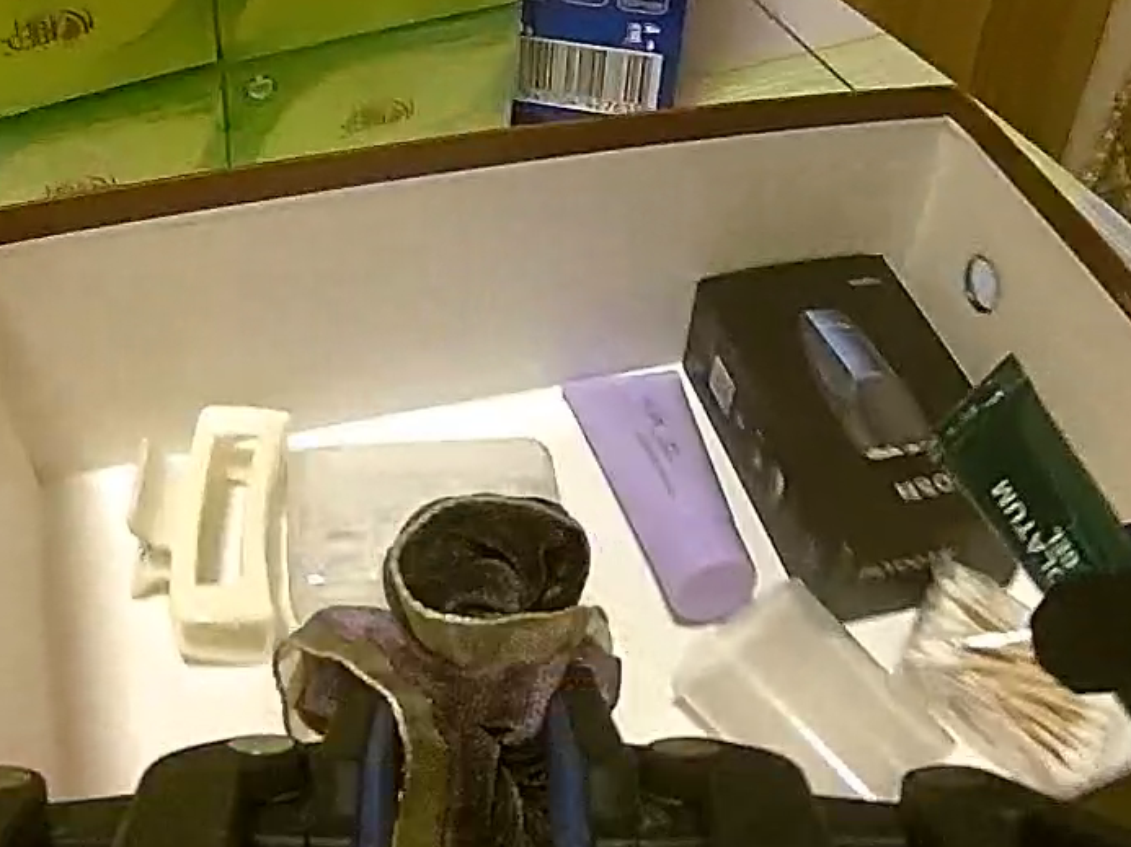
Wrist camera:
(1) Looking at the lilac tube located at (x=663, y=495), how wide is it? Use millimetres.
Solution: My estimate is 34 mm.
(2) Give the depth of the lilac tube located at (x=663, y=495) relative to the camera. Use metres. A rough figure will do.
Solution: Around 0.40 m.
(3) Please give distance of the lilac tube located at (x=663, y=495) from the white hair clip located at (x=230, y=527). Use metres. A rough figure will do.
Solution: Around 0.14 m, point to point.
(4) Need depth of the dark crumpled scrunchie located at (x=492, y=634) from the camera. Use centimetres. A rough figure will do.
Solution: Its depth is about 12 cm.
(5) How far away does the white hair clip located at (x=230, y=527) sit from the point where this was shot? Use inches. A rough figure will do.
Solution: About 15 in.
